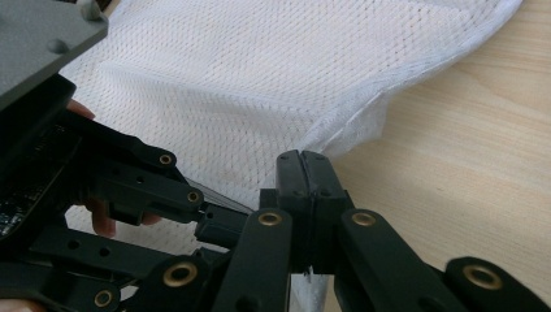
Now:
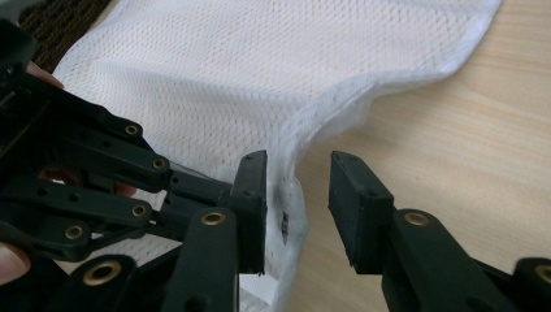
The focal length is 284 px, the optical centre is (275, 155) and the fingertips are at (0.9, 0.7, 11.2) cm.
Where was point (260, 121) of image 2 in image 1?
[272, 132]
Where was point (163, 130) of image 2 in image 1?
[171, 140]
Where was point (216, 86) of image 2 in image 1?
[225, 95]
